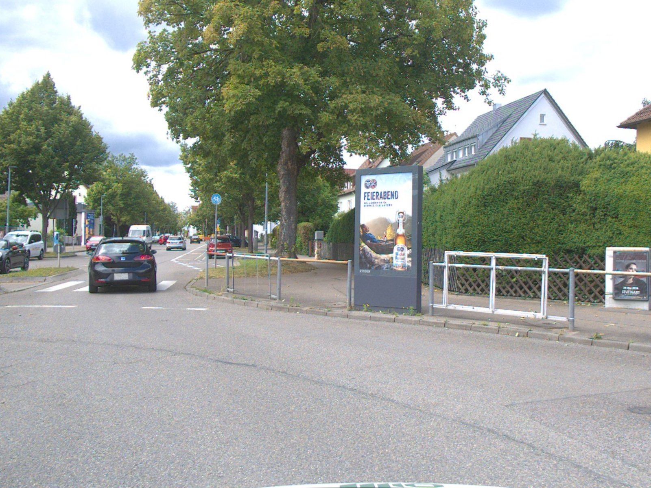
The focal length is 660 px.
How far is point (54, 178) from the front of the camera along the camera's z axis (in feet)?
158

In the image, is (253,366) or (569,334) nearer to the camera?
(253,366)

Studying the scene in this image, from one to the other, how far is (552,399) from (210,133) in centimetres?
2202

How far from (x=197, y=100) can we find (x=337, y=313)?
1535 centimetres

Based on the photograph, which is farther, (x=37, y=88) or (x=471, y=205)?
(x=37, y=88)

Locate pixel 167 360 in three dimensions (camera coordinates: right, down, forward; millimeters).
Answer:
(-1984, 1391, 8381)

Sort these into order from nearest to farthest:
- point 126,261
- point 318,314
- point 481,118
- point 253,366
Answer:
1. point 253,366
2. point 318,314
3. point 126,261
4. point 481,118

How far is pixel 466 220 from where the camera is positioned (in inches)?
566

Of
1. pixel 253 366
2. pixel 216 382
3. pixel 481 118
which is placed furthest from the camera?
pixel 481 118

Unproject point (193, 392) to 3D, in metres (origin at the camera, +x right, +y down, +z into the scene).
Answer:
(-1.32, 1.43, 6.68)

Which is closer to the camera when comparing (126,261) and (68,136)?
(126,261)

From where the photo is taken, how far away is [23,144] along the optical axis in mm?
46001

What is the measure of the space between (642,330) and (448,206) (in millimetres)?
6205

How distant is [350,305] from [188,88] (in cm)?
1628

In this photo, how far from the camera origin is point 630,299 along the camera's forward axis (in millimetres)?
12264

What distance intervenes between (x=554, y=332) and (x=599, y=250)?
4.14 meters

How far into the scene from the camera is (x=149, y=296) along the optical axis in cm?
1641

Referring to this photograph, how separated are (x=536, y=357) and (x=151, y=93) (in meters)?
18.5

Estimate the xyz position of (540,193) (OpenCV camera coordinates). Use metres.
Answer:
(4.50, -1.01, 13.50)

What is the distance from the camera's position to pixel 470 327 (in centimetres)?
1056

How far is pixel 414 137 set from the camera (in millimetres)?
24122

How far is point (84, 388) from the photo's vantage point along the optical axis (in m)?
6.87

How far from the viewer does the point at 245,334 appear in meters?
10.2
